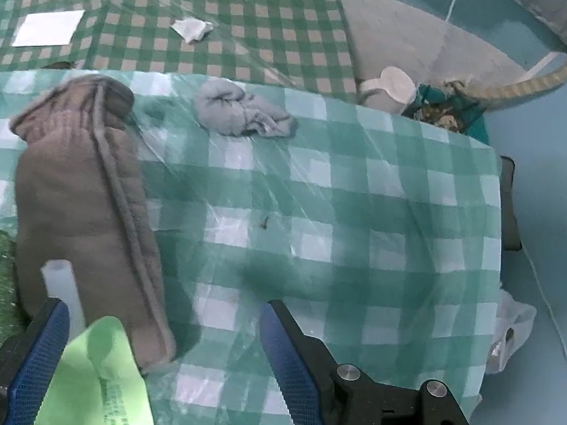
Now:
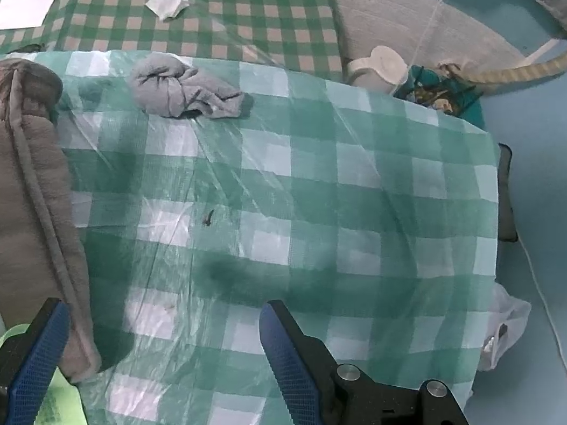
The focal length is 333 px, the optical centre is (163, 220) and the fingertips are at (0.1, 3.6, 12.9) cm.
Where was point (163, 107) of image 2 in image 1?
[227, 126]
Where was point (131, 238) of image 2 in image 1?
[198, 240]
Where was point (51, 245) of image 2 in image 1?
[133, 245]
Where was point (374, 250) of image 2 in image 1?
[399, 251]
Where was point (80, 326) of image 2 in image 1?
[159, 318]
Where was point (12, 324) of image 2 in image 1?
[95, 318]
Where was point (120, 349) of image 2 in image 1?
[188, 340]
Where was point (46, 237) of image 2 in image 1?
[128, 238]
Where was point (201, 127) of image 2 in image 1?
[255, 144]
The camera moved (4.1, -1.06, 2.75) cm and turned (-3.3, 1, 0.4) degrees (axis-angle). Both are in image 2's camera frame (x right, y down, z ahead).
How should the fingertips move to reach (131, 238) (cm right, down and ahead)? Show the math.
In image 1: (198, 240)
Lens distortion: small
Corrected for the turn = (198, 240) rotated by (3.3, -1, -0.4) degrees = (192, 221)
Shift in x = 192 - 131 = 61 px
Pixels from centre = 192 - 163 = 29 px
Depth = (focal length * move right - pixels from centre * move ahead) / shift = (333 * 4.1 - 29 * 2.75) / 61 = (1365.3 - 79.75) / 61 = 1285.55 / 61 = 21.1 cm
Right of the camera = (x - centre x) * depth / focal length = (131 - 163) * 21.1 / 333 = -2.0 cm
Down from the camera = (y - centre y) * depth / focal length = (238 - 220) * 21.1 / 333 = 1.1 cm
From the fingertips = (right, down, depth) - fingertips = (-2.0, 1.1, 21.1) - (0.1, 3.6, 12.9) = (-2.1, -2.5, 8.2) cm
Between the fingers? no
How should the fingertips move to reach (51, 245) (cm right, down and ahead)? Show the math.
In image 1: (133, 245)
Lens distortion: small
Corrected for the turn = (133, 245) rotated by (3.3, -1, -0.4) degrees = (127, 226)
Shift in x = 127 - 51 = 76 px
Pixels from centre = 127 - 163 = -36 px
Depth = (focal length * move right - pixels from centre * move ahead) / shift = (333 * 4.1 - (-36) * 2.75) / 76 = (1365.3 - (-99)) / 76 = 1464.3 / 76 = 19.3 cm
Right of the camera ≈ -6.8 cm
Down from the camera ≈ 1.5 cm
From the fingertips = (right, down, depth) - fingertips = (-6.8, 1.5, 19.3) - (0.1, 3.6, 12.9) = (-6.9, -2.1, 6.4) cm
Between the fingers? no
